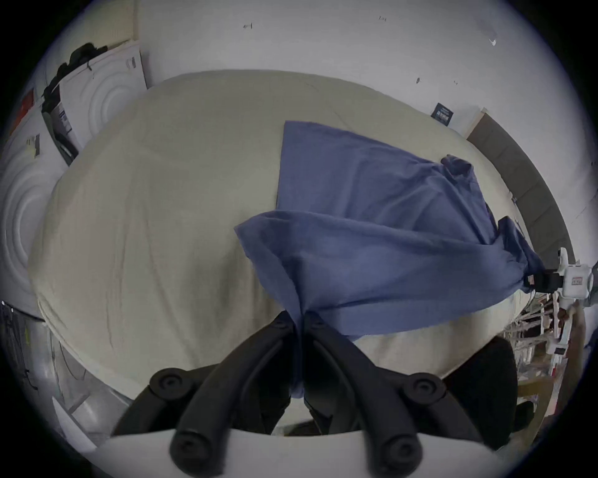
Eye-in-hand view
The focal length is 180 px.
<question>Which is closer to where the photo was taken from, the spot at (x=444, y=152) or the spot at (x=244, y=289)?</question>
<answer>the spot at (x=244, y=289)</answer>
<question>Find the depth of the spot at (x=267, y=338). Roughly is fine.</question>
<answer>approx. 3 inches</answer>
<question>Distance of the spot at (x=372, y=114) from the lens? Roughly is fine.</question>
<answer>approx. 16 inches</answer>
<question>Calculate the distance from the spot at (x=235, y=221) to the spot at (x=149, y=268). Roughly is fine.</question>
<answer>approx. 4 inches</answer>
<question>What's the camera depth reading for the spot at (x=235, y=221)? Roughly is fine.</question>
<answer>approx. 7 inches</answer>
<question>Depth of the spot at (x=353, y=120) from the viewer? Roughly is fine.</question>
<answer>approx. 14 inches</answer>
